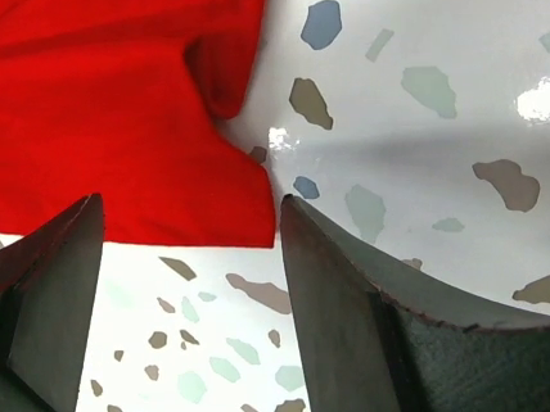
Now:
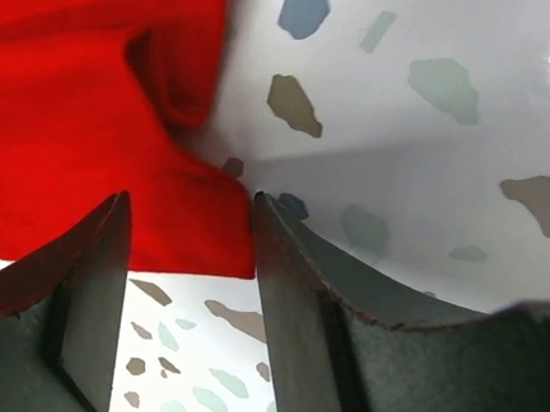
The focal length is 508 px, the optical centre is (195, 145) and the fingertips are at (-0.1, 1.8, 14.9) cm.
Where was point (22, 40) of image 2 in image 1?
[86, 45]
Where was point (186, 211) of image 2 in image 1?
[217, 191]
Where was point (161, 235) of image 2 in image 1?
[192, 213]
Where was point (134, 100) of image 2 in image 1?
[182, 94]
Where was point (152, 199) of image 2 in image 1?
[187, 181]
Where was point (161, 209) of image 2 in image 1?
[194, 190]
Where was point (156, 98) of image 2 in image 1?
[201, 92]
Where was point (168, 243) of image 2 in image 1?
[199, 220]
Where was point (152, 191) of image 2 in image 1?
[187, 175]
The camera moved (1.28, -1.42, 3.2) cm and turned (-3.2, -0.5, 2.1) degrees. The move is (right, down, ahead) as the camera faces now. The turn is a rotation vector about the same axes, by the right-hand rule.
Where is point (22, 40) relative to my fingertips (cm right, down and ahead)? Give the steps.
Same point in image 1: (86, 45)
Lens distortion: small
Corrected for the turn = (86, 45) rotated by (3.2, 0.5, -2.1) degrees = (85, 19)
Disparity in x = 85 - 22 = 63 px
Pixels from centre = 85 - 195 = -110 px
Depth = (focal length * move right - pixels from centre * move ahead) / disparity = (508 * 1.28 - (-110) * 3.2) / 63 = (650.24 - (-352)) / 63 = 1002.24 / 63 = 15.9 cm
Right of the camera = (x - centre x) * depth / focal length = (22 - 195) * 15.9 / 508 = -5.4 cm
Down from the camera = (y - centre y) * depth / focal length = (40 - 145) * 15.9 / 508 = -3.3 cm
Offset = (right, down, depth) - fingertips = (-5.4, -3.3, 15.9) - (-0.1, 1.8, 14.9) = (-5.3, -5.1, 1.0) cm
Is that point where the fingertips would close? no
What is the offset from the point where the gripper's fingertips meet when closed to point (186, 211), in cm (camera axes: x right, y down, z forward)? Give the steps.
Same point in image 1: (217, 191)
Lens distortion: small
Corrected for the turn = (217, 191) rotated by (3.2, 0.5, -2.1) degrees = (223, 162)
Disparity in y = 162 - 211 = -49 px
Pixels from centre = 162 - 145 = 17 px
Depth = (focal length * move down - pixels from centre * move ahead) / disparity = (508 * (-1.42) - 17 * 3.2) / (-49) = (-721.36 - 54.4) / (-49) = -775.76 / (-49) = 15.8 cm
Right of the camera = (x - centre x) * depth / focal length = (186 - 195) * 15.8 / 508 = -0.3 cm
Down from the camera = (y - centre y) * depth / focal length = (211 - 145) * 15.8 / 508 = 2.1 cm
Offset = (right, down, depth) - fingertips = (-0.3, 2.1, 15.8) - (-0.1, 1.8, 14.9) = (-0.2, 0.3, 0.9) cm
Is that point where the fingertips would close? yes
